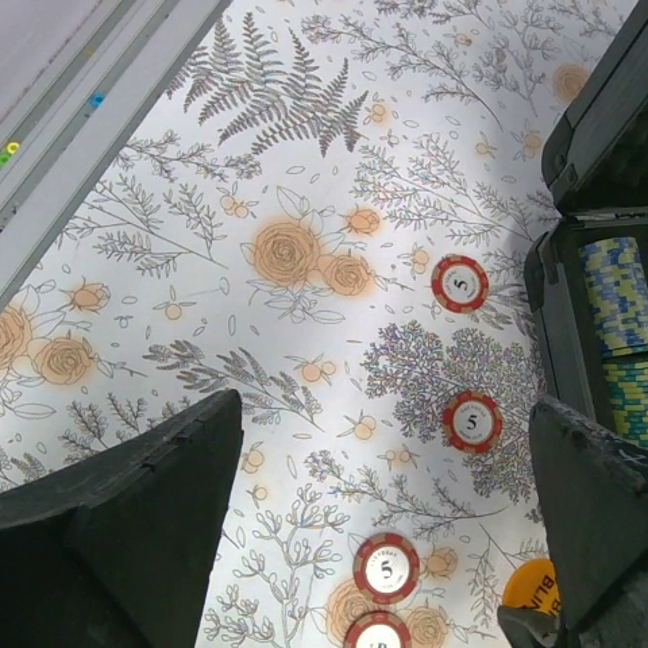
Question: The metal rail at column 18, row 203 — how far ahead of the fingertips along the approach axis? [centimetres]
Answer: Around 20.9 cm forward.

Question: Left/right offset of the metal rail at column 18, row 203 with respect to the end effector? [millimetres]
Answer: About 230 mm to the left.

